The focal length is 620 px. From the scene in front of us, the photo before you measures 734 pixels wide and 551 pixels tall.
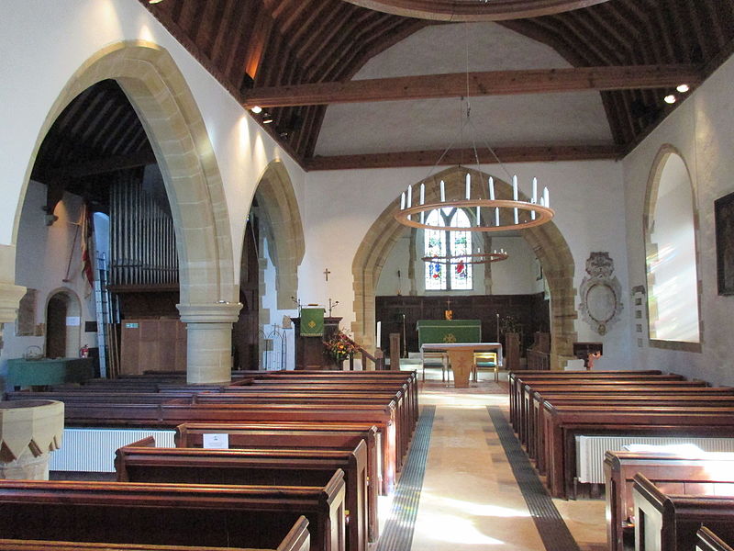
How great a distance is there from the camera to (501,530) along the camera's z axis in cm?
370

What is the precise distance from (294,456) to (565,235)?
8.90 metres

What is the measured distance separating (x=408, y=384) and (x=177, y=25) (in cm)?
425

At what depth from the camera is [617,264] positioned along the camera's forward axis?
1058cm

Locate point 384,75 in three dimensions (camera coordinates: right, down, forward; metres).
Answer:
(0.31, -3.48, 10.78)

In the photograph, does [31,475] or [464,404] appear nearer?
[31,475]

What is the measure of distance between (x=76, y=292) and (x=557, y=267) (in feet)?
27.7

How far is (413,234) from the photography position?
19.1 m

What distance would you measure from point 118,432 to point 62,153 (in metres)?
6.27

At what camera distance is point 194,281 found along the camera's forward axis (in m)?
7.21

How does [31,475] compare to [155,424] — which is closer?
[31,475]

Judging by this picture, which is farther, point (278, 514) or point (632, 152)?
point (632, 152)

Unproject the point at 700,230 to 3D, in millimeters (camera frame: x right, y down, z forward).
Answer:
(3981, -531, 7387)

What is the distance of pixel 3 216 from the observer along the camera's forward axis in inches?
151

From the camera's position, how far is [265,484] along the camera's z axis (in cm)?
290

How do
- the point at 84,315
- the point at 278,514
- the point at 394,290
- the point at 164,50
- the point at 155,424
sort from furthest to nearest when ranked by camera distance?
the point at 394,290
the point at 84,315
the point at 164,50
the point at 155,424
the point at 278,514

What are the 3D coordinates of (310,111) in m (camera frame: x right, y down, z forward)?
(-0.94, -2.73, 10.33)

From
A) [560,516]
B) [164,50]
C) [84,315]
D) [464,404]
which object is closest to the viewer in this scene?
[560,516]

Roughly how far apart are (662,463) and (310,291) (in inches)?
345

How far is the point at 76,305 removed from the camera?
35.1 feet

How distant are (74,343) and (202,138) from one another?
5866 millimetres

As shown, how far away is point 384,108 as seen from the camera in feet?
36.3

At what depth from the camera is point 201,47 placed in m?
6.57
